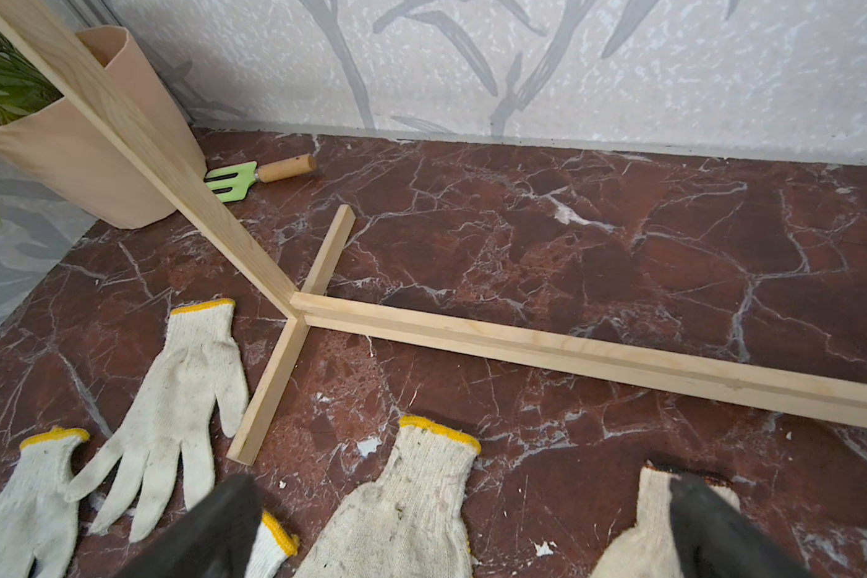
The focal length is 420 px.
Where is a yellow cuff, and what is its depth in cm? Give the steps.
Pixel: (416, 422)
Endpoints: (401, 418), (480, 446)
Size in the image = √((480 − 401)² + (446 − 418)²) = 84 px
Actual size ≈ 7.1 cm
Distance from the camera = focal length × actual size / size in the image = 420 × 7.1 / 84 = 35.5 cm
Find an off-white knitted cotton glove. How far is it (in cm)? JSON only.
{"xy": [20, 535], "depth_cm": 36.4}
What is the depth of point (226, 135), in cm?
68.3
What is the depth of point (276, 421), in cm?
38.8
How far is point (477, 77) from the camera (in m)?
0.53
